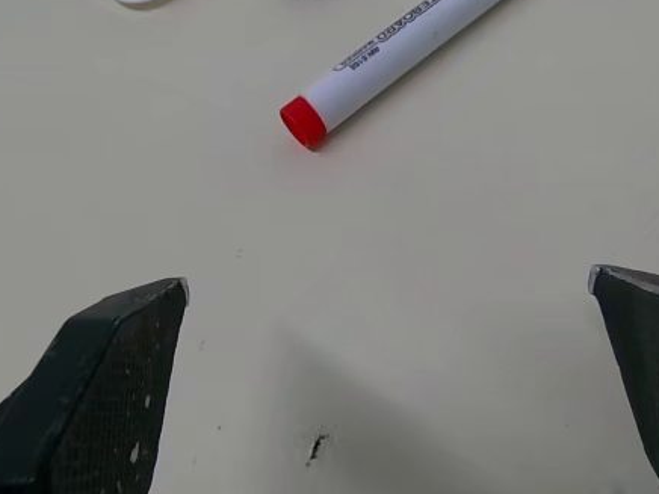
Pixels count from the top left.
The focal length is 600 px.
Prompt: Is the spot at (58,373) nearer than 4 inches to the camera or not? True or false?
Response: true

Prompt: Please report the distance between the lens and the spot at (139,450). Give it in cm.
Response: 7.9 centimetres

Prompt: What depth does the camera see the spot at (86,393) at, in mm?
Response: 64 millimetres

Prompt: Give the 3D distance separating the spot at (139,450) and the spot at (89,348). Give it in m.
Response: 0.019 metres

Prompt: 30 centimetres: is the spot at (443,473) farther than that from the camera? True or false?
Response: false

